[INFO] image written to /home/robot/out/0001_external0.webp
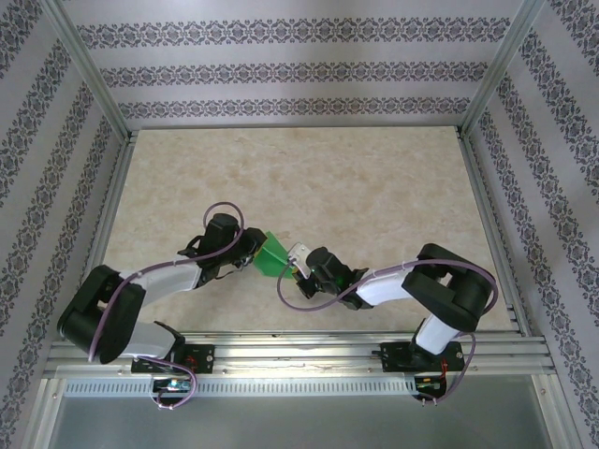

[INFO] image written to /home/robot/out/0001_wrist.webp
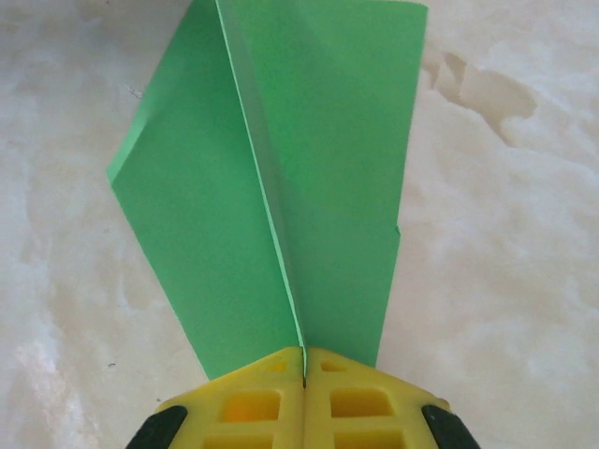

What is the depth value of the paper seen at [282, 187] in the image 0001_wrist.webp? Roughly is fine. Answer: 119mm
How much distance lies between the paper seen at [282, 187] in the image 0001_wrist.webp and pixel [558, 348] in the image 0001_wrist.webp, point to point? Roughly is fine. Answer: 93mm
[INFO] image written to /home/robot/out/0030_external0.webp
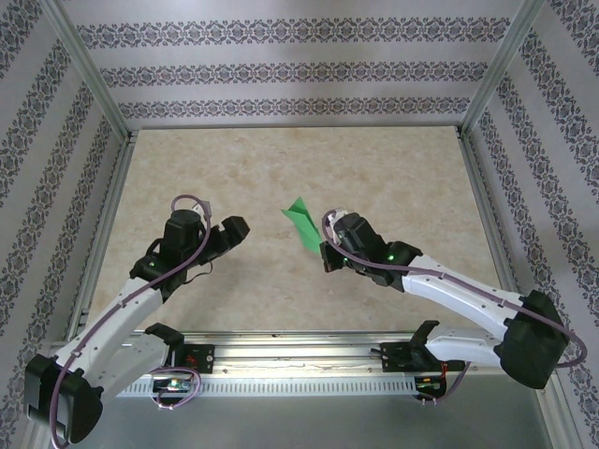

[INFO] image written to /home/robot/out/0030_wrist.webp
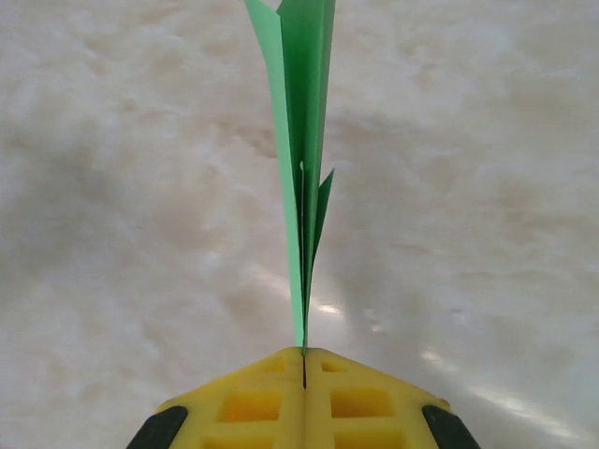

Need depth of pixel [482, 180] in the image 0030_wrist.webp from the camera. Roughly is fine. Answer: 222mm
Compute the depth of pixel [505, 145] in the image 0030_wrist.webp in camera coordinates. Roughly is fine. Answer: 224mm
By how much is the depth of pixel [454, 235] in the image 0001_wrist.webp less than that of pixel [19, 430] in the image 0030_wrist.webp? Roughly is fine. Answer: 135mm
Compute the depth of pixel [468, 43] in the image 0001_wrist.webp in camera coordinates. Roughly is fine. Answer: 147mm
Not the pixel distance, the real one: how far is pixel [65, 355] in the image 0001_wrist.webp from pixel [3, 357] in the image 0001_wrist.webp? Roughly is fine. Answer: 17mm
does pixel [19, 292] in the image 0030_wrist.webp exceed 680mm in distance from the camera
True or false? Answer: false
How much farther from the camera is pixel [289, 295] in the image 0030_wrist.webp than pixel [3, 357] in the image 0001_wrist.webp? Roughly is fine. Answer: 132mm
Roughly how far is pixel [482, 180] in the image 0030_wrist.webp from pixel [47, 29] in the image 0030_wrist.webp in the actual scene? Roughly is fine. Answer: 427mm
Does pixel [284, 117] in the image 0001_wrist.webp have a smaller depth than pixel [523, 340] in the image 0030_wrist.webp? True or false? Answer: true
